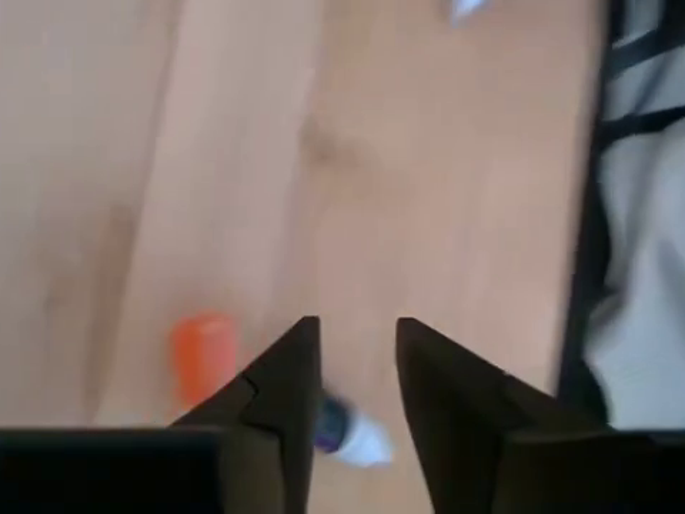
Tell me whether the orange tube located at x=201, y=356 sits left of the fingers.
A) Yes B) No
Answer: A) Yes
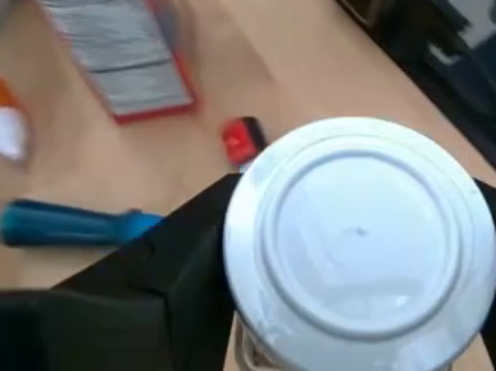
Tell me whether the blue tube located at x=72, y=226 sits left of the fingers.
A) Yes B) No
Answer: A) Yes
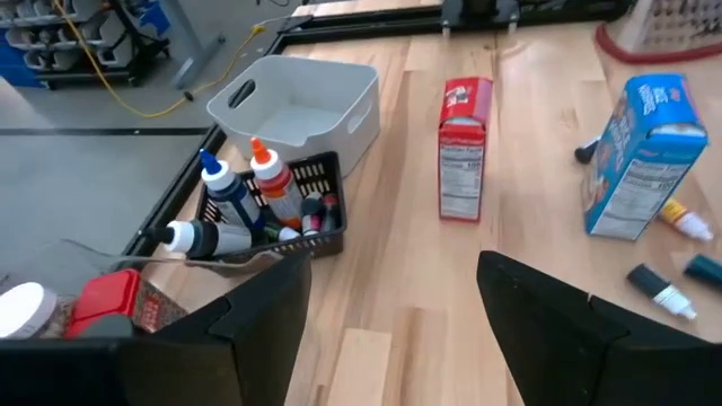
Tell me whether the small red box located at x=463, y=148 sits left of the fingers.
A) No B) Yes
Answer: A) No
